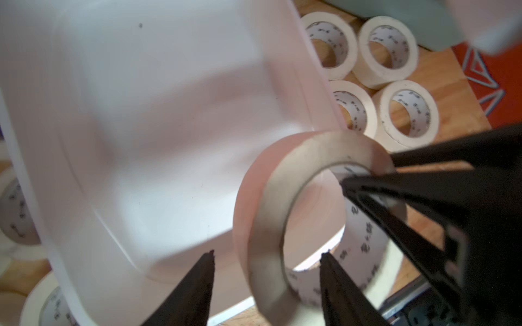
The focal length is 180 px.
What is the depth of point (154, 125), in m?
0.274
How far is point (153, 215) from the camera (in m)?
0.258
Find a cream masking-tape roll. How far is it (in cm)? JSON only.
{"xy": [383, 30], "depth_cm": 32.9}
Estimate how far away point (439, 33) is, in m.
0.326
